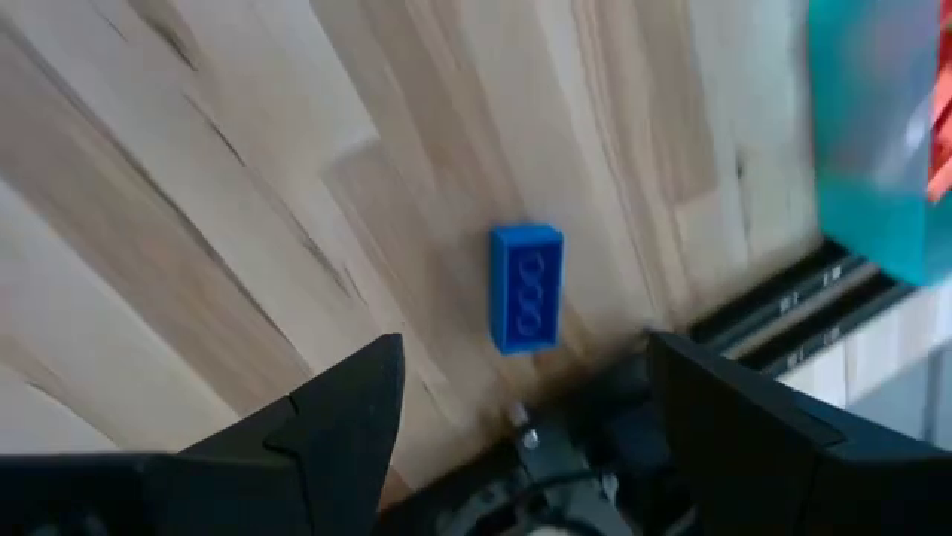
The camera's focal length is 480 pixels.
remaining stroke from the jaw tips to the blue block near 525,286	13.4 cm
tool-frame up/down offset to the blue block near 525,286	down: 4.1 cm
